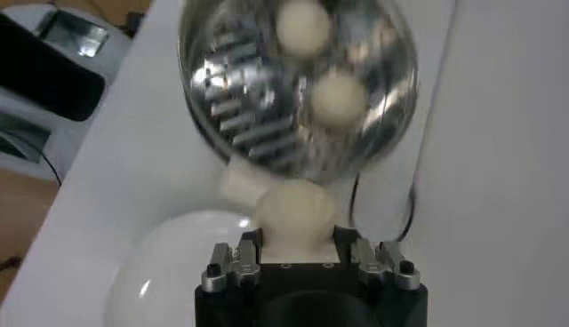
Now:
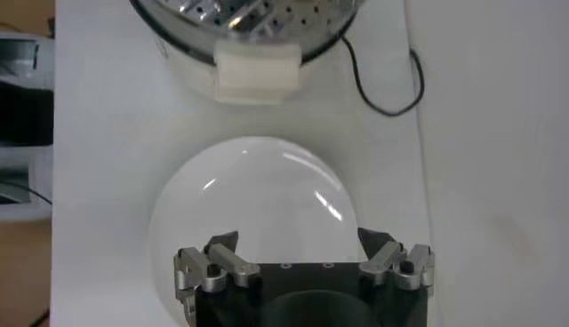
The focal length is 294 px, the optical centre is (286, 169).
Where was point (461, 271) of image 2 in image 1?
out of view
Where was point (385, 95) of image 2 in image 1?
[372, 221]
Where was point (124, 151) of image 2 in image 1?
[130, 183]
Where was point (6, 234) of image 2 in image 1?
[2, 175]
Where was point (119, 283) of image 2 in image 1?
[71, 297]
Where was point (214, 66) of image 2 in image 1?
[227, 170]
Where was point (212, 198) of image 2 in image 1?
[185, 254]
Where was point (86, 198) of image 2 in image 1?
[80, 211]
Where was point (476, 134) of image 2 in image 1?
[440, 287]
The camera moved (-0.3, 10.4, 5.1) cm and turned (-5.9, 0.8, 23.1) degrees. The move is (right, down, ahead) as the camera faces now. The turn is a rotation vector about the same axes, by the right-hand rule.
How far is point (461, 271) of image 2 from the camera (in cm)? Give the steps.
Same point in image 1: out of view, so can't triangulate
Estimated depth ≈ 51.0 cm
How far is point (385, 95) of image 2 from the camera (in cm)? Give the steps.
Same point in image 1: (372, 221)
Lens distortion: small
Without the rotation = (372, 221) rotated by (5.9, -0.8, -23.1) degrees = (374, 154)
Shift in y = 154 − 95 = 59 px
Pixels from centre = 154 − 169 = -15 px
Depth = (focal length × move down − pixels from centre × move ahead) ÷ shift = (294 × 10.4 − (-15) × 5.1) ÷ 59 = (3057.6 − (-76.5)) ÷ 59 = 3134.1 ÷ 59 = 53.1 cm
